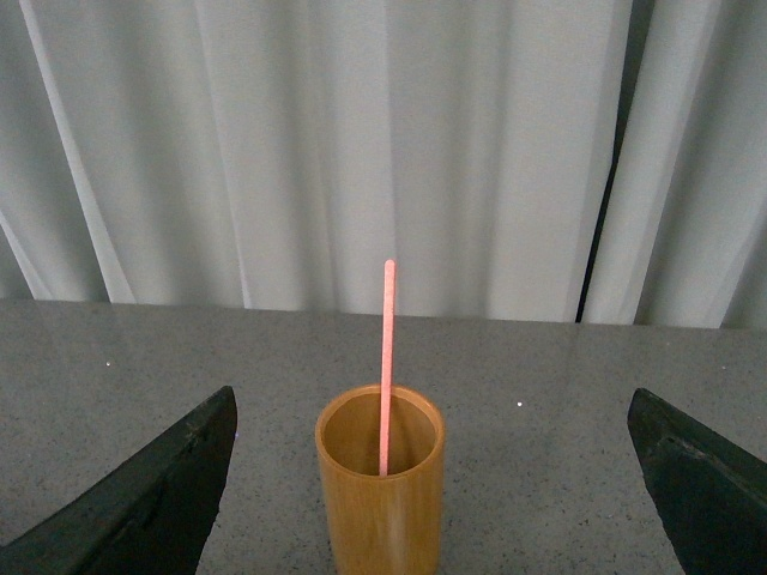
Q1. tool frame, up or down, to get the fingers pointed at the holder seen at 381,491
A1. Down.

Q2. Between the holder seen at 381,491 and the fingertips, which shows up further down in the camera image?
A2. The holder seen at 381,491.

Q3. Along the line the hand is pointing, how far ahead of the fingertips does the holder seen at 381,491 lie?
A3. About 3.9in.

